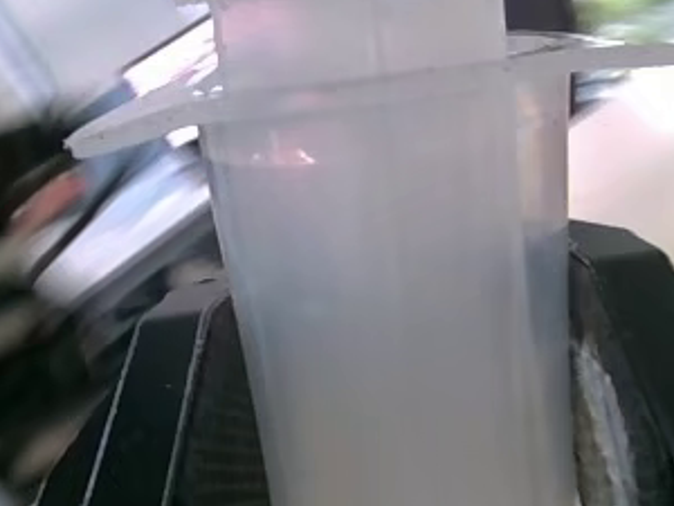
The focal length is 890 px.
The distance of the barrel at pixel (396, 372) from the surface at (277, 385) is about 1 centimetre.
The z-distance from the camera to the barrel at pixel (396, 372) is 8 centimetres.
Seen from the camera, the surface at (567, 347) lies at a depth of 8 centimetres.
Measured from the camera, the surface at (196, 306) is 8 centimetres away.
The range from the camera to the surface at (398, 466) is 8 centimetres.
Measured point to point, the surface at (196, 306) and the surface at (591, 396) are 4 centimetres apart.
